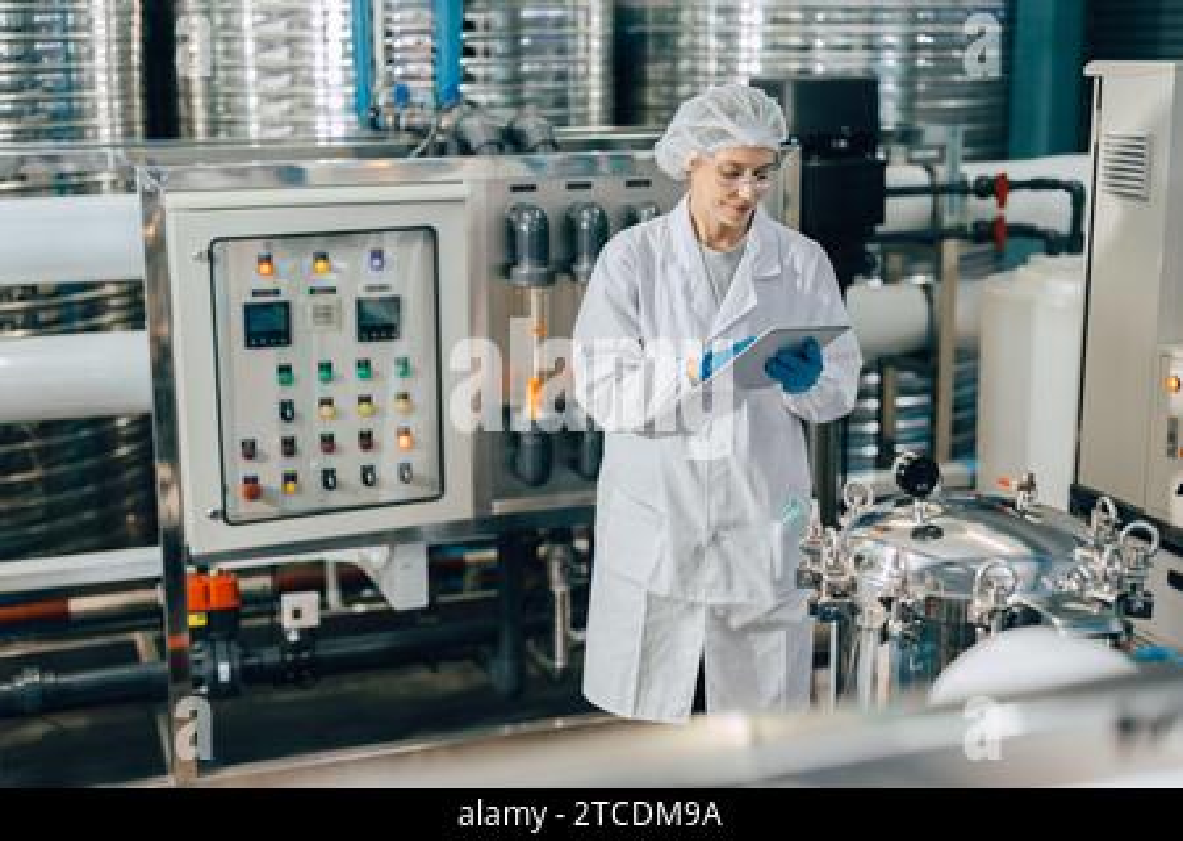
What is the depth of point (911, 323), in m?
4.461
